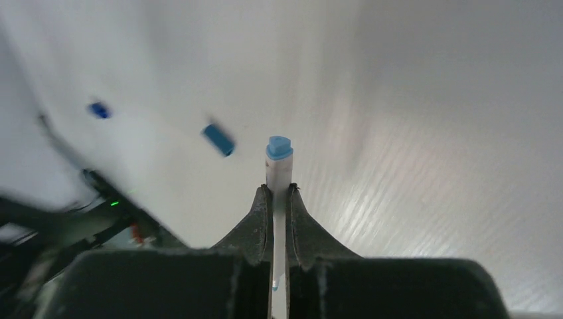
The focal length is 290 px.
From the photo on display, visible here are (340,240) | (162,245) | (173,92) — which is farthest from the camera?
(162,245)

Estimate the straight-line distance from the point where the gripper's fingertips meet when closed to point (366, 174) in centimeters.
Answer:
6.2

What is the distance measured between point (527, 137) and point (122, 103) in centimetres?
37.0

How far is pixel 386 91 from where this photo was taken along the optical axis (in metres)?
0.147

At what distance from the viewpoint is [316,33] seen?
154 mm

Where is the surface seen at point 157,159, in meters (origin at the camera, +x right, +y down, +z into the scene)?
(-0.157, 0.000, 0.355)

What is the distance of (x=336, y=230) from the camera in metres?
0.222

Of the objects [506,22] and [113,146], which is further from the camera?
[113,146]

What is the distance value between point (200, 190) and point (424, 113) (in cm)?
25.5

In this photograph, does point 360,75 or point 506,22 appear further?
point 360,75

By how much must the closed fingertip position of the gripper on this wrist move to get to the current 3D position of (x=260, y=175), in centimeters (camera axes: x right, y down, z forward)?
(-1.8, -0.3, 9.6)

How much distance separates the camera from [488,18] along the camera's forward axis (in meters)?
0.109

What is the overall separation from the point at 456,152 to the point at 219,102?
6.66 inches

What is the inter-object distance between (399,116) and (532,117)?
53mm

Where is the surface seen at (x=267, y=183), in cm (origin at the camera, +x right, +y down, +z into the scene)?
(-0.7, 1.1, 13.2)

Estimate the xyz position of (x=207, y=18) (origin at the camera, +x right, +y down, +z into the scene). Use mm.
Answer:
(-52, -96, 194)

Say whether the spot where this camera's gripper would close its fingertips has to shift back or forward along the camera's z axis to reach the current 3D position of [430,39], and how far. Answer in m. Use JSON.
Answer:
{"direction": "back", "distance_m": 0.025}

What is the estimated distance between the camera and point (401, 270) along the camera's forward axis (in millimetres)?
33

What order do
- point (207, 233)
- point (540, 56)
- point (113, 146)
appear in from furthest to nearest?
point (113, 146), point (207, 233), point (540, 56)

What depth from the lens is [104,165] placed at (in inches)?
19.67

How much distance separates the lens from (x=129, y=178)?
452 mm

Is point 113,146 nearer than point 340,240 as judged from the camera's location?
No

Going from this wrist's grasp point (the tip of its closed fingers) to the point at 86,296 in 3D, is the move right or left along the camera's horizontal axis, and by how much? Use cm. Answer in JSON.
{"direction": "left", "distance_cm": 2.0}

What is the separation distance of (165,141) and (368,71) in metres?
0.246

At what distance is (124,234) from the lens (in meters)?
0.538

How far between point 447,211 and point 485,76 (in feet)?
0.250

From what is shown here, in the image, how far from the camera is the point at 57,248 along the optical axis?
0.252 metres
